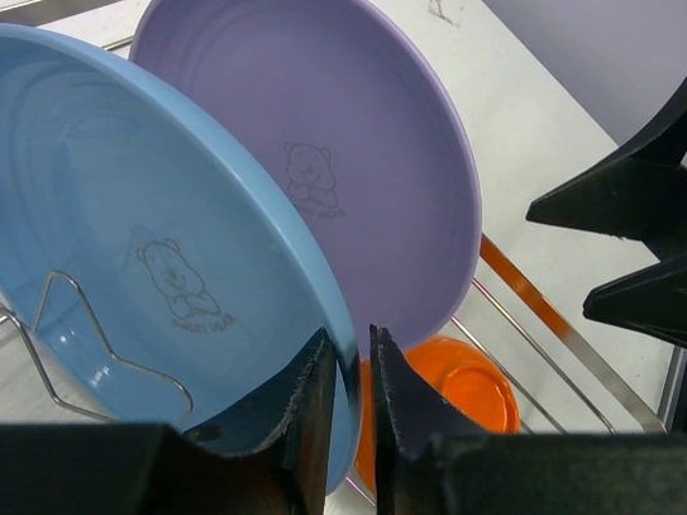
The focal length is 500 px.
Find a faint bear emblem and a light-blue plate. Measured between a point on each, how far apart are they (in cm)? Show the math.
Faint bear emblem: pixel (179, 282), depth ≈ 19.3 cm
Light-blue plate: pixel (103, 179), depth ≈ 17.9 cm
Difference in the image plane ≈ 4.4 cm
Depth difference = 19.3 − 17.9 = 1.4 cm
Total distance = √(difference in the image plane² + depth difference²) = √(4.4² + 1.4²) = 4.6 cm
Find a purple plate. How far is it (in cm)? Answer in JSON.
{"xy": [319, 84], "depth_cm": 21.6}
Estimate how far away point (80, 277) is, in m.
0.22
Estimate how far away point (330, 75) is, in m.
0.21
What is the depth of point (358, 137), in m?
0.22
